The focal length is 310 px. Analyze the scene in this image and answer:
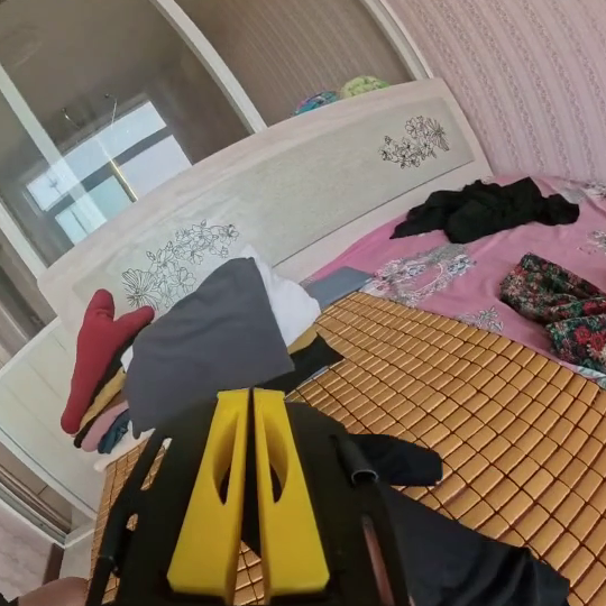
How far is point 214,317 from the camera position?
47.9 cm

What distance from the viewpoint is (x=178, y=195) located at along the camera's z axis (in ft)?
3.02

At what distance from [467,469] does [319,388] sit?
297 mm

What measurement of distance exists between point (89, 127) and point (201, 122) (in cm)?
43.9

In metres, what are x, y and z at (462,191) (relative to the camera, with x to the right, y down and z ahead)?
(0.568, -0.417, 1.052)

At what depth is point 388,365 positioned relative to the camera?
52.9 centimetres

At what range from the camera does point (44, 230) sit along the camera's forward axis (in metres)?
0.91

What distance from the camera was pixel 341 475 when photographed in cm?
7.4

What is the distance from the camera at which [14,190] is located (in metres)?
0.84

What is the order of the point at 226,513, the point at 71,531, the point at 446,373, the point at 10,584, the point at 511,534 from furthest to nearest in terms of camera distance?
the point at 71,531
the point at 10,584
the point at 446,373
the point at 511,534
the point at 226,513

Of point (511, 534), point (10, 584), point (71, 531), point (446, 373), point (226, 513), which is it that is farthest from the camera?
point (71, 531)

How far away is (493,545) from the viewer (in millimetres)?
196

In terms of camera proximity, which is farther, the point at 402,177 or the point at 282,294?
the point at 402,177

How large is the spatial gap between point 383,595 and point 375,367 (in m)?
0.51

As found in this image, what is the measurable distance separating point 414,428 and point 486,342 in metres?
0.20

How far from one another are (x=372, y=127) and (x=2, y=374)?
1717 mm

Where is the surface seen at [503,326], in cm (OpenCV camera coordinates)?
(34.3, 1.9, 48.9)

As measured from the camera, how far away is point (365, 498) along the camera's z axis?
0.07 meters

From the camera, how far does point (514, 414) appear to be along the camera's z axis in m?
0.34

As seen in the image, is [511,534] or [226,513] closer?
[226,513]

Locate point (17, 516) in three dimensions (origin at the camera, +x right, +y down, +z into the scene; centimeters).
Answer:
(-141.1, 97.2, 84.9)

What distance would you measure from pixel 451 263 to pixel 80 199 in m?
1.23

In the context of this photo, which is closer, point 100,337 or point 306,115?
point 100,337
